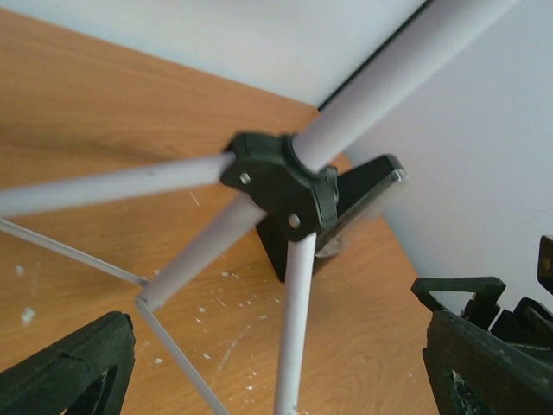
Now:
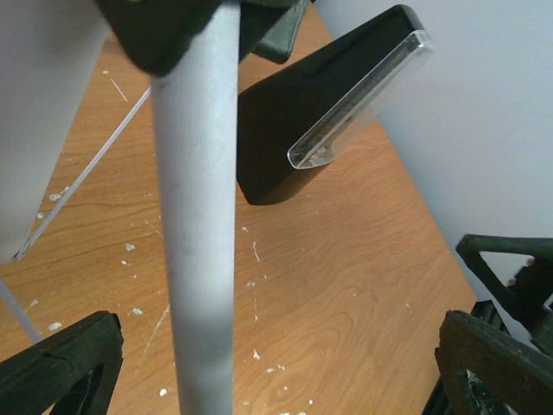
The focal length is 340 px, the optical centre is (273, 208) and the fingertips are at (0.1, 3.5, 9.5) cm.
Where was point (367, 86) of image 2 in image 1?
[366, 201]
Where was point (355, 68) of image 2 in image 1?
[358, 189]
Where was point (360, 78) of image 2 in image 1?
[361, 196]
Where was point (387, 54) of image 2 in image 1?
[378, 183]
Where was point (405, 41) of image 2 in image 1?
[389, 176]
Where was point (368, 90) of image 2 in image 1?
[367, 204]
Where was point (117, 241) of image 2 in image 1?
[193, 305]
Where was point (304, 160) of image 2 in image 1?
[322, 250]
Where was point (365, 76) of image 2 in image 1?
[364, 195]
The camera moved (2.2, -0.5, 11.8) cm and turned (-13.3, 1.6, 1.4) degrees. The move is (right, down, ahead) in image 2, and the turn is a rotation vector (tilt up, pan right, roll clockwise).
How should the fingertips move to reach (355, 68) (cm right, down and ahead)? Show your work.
In image 1: (358, 189)
Lens distortion: small
Without the rotation = (358, 189) rotated by (13.3, -1.6, -1.4) degrees = (350, 106)
Disparity in y = 106 - 68 = 38 px
Pixels from centre = 106 - 208 = -102 px
Depth = (focal length × move down - pixels from centre × move ahead) / disparity = (340 × (-0.5) - (-102) × 11.8) / 38 = (-170 - (-1203.6)) / 38 = 1033.6 / 38 = 27.2 cm
Right of the camera = (x - centre x) × depth / focal length = (355 - 273) × 27.2 / 340 = 6.6 cm
Down from the camera = (y - centre y) × depth / focal length = (68 - 208) × 27.2 / 340 = -11.2 cm
From the fingertips = (right, down, depth) - fingertips = (6.6, -11.2, 27.2) - (0.1, 3.5, 9.5) = (6.5, -14.7, 17.7) cm
Is that point where the fingertips would close? no
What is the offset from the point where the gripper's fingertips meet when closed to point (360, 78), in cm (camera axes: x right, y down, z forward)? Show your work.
In image 1: (361, 196)
Lens distortion: small
Without the rotation = (361, 196) rotated by (13.3, -1.6, -1.4) degrees = (353, 113)
Disparity in y = 113 - 78 = 35 px
Pixels from centre = 113 - 208 = -95 px
Depth = (focal length × move down - pixels from centre × move ahead) / disparity = (340 × (-0.5) - (-95) × 11.8) / 35 = (-170 - (-1121)) / 35 = 951 / 35 = 27.2 cm
Right of the camera ≈ 7.0 cm
Down from the camera ≈ -10.5 cm
From the fingertips = (right, down, depth) - fingertips = (7.0, -10.5, 27.2) - (0.1, 3.5, 9.5) = (6.9, -14.0, 17.7) cm
Is that point where the fingertips would close? no
